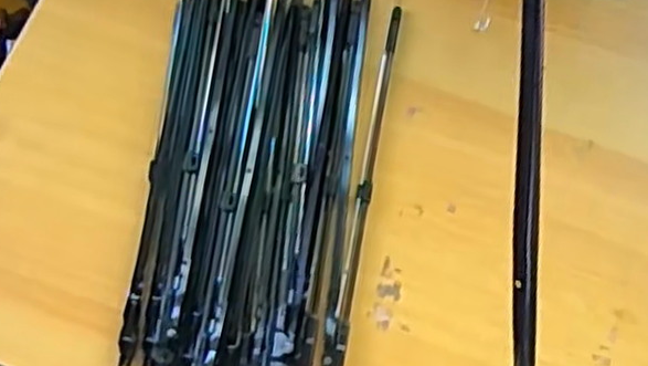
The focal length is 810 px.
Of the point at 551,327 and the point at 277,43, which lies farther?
the point at 277,43

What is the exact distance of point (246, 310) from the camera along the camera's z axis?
0.334 meters

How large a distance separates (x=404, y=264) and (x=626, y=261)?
95mm

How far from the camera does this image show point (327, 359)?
326mm

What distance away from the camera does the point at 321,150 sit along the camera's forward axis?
356 mm

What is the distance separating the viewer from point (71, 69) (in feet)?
1.241

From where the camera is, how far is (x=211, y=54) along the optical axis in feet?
1.213

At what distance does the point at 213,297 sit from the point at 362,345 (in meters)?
0.064

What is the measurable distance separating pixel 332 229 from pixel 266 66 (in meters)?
0.081

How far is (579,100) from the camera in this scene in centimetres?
36.1

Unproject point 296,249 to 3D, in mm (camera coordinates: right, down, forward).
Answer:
(-12, 28, 342)

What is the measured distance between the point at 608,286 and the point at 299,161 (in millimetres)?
142

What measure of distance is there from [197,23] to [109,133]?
2.50 inches

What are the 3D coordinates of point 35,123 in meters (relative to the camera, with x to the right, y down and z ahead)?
(-0.130, -0.027, 0.374)

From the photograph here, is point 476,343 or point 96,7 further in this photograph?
point 96,7

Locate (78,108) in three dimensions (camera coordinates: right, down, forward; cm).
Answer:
(-11.1, -3.3, 37.4)

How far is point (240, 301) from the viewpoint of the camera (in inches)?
13.15

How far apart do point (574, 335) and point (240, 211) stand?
0.492 ft

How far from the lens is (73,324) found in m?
0.345

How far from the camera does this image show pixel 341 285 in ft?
1.107
